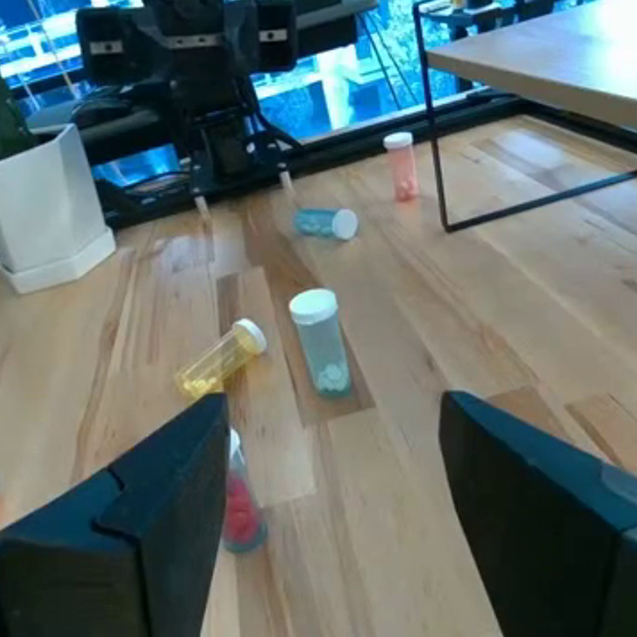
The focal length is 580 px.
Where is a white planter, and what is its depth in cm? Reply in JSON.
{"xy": [24, 197], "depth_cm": 55.5}
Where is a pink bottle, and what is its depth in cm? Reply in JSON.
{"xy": [398, 142], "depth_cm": 57.3}
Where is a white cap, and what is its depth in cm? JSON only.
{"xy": [315, 305], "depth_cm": 32.0}
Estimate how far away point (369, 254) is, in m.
0.49
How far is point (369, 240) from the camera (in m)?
0.51
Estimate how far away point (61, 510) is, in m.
0.06
